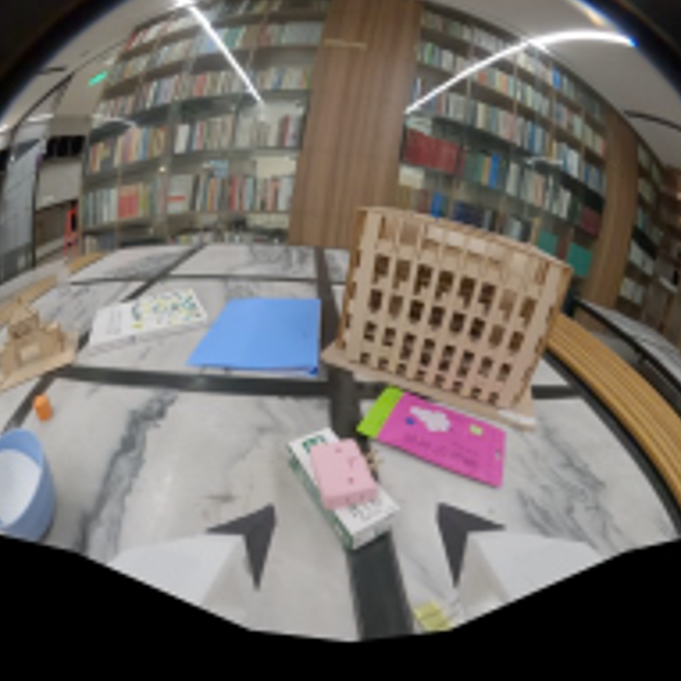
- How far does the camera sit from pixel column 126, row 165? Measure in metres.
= 1.674
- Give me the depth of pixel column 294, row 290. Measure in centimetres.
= 87.1
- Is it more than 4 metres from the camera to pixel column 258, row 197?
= No
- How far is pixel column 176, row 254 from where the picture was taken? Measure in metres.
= 1.206
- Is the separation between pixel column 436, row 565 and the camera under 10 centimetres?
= No
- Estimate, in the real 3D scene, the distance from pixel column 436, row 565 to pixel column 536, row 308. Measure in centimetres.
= 36.1
